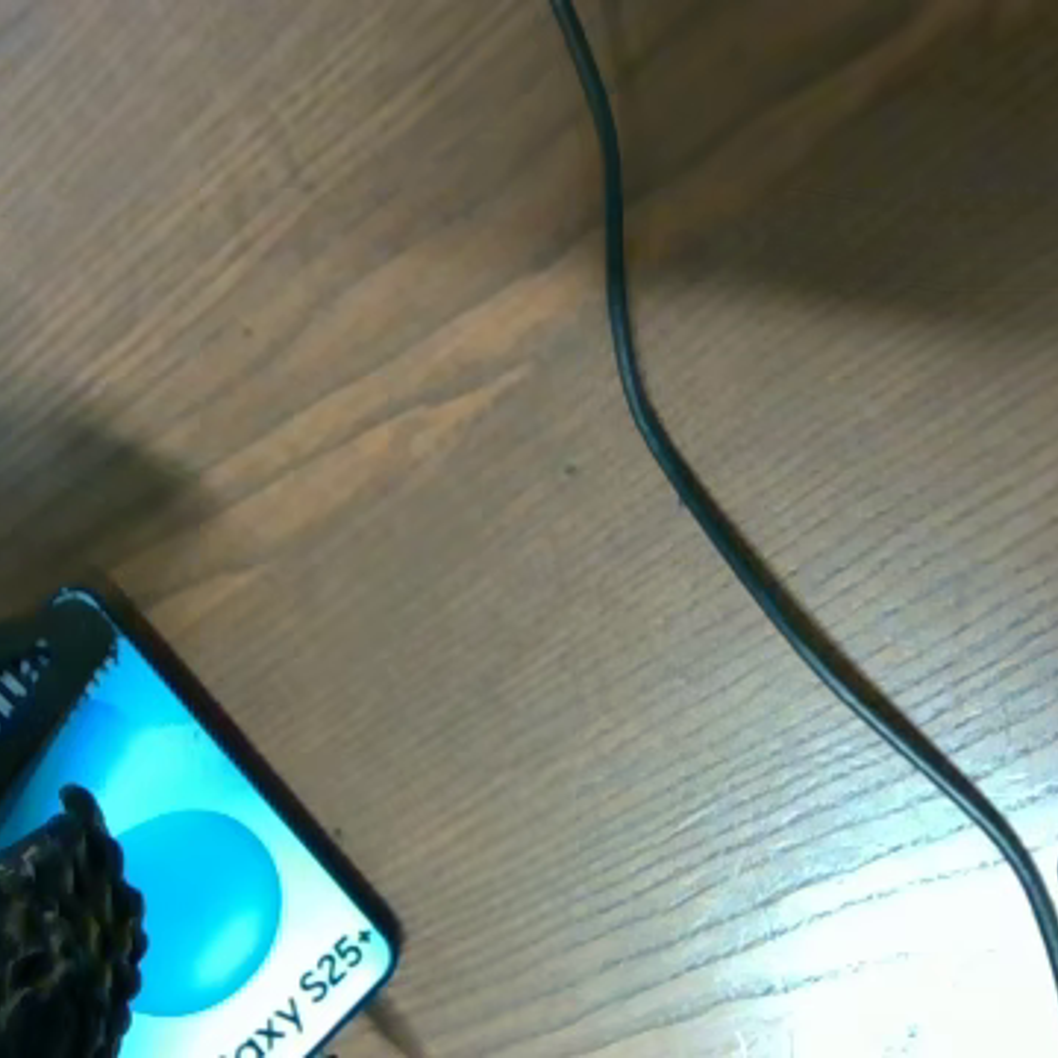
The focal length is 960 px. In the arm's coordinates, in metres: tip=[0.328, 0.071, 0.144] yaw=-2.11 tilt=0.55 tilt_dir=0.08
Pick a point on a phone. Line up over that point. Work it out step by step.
Phone: at (271, 930)
Going straight down, the gripper lands at: (775, 666)
Gap right in the image ≈ -0.147 m
Gap up in the image ≈ -0.086 m
Image right, in the arm's axes = (cos(yaw), sin(yaw)) = (cos(-2.11), sin(-2.11)) = (-0.513, -0.858)
Image up, in the arm's axes = (-sin(yaw), cos(yaw)) = (0.858, -0.513)
Move = gap right * image right + gap up * image up = -0.147 * (-0.513, -0.858) + (-0.086) * (0.858, -0.513) = (0.002, 0.170) m
New position = tip + move = (0.328, 0.071) + (0.002, 0.170) = (0.330, 0.241) m
Length of the move = sqrt(0.002^2 + 0.170^2) = 0.170 m
Already lined up (within 0.02 m)? 0.170 >= 0.02, so no
